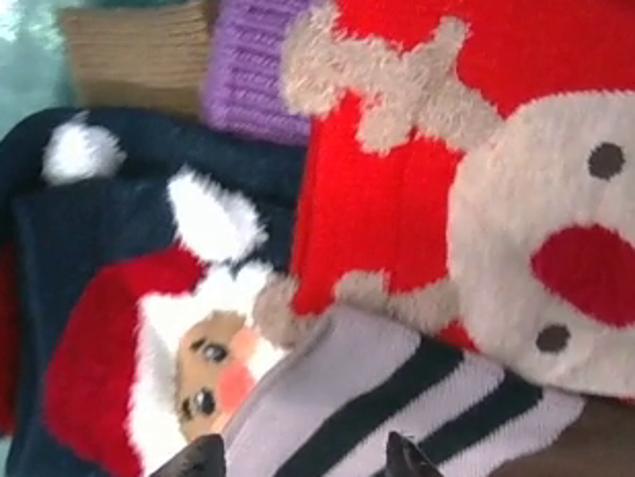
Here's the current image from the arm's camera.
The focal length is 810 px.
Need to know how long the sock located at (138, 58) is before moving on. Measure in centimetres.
2.7
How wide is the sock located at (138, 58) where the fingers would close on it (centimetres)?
1.8
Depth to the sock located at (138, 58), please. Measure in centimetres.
15.8
